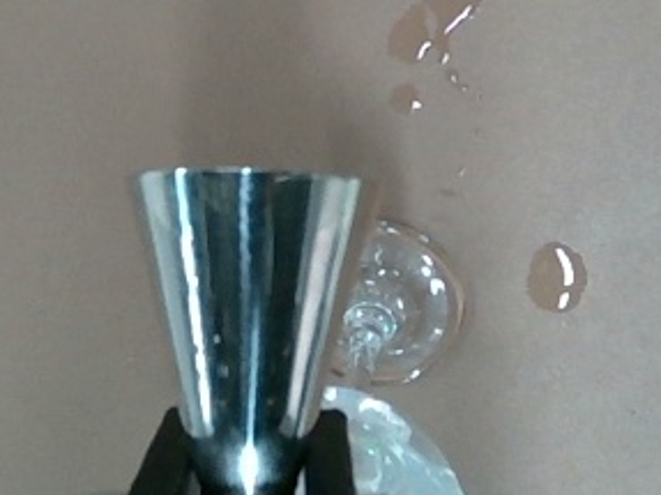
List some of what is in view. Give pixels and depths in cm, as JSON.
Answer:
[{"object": "metal jigger", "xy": [252, 311], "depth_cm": 13.2}]

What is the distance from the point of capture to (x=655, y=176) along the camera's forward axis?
0.317 m

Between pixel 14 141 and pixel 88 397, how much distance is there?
0.377 ft

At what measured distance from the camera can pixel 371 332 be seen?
35.3cm

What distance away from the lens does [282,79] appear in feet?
1.061

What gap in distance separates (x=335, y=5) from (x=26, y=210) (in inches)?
5.96

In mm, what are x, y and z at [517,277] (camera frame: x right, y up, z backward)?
(70, -11, -339)

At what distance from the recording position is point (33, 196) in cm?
35.6

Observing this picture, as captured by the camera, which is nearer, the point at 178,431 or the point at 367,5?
the point at 178,431

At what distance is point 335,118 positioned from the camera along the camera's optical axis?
32.6cm

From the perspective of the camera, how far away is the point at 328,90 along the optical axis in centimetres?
32.2

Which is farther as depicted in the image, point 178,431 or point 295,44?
point 295,44

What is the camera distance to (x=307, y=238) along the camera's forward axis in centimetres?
13.2

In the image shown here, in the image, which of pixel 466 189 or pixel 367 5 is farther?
pixel 466 189

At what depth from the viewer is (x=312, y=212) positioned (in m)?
0.131

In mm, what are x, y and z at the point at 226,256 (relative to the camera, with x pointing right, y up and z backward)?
(-15, -1, -131)

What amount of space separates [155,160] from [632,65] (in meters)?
0.178

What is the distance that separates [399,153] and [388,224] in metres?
0.028
